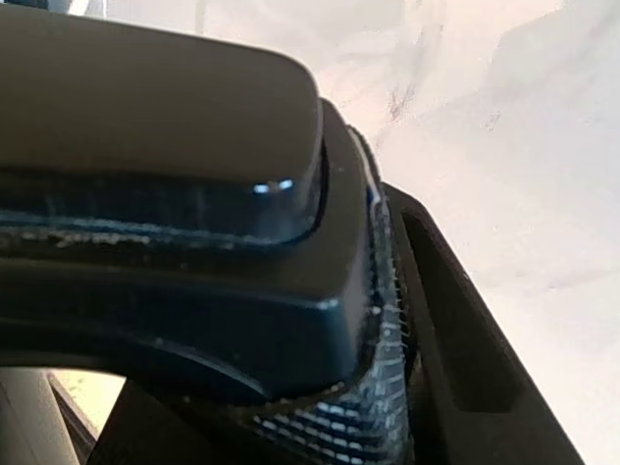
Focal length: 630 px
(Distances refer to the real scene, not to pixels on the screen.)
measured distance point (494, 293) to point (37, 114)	10.1 in
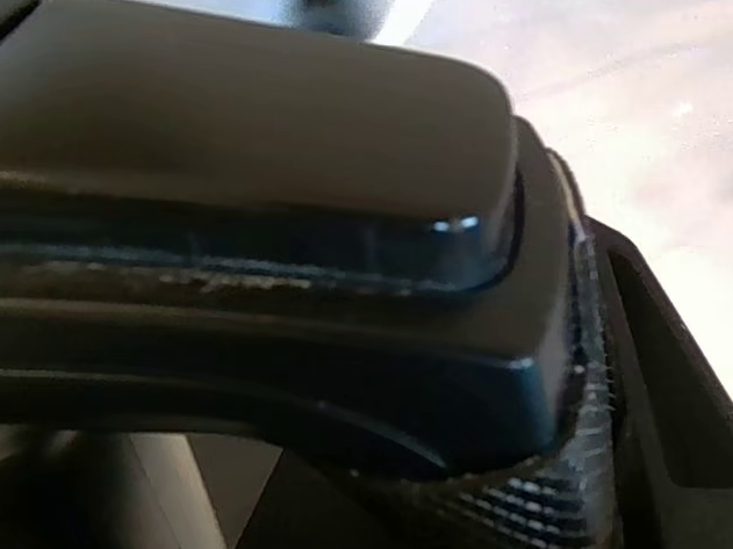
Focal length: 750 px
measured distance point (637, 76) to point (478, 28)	4.3 in
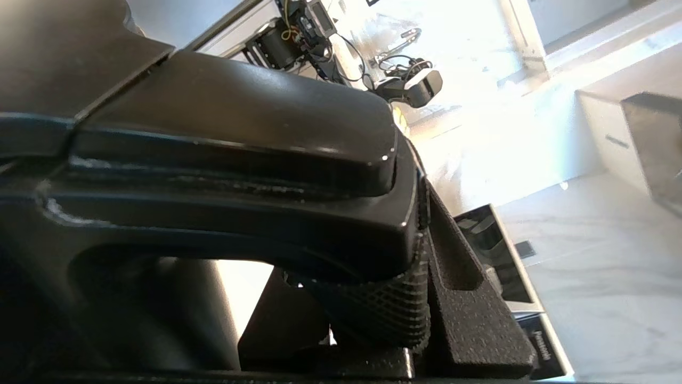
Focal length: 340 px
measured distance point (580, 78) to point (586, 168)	12.6 in
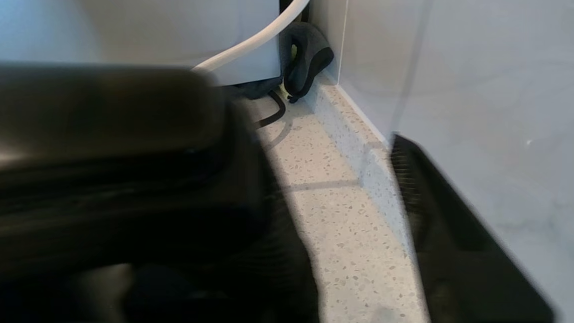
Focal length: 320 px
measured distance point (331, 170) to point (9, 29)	10.7 in
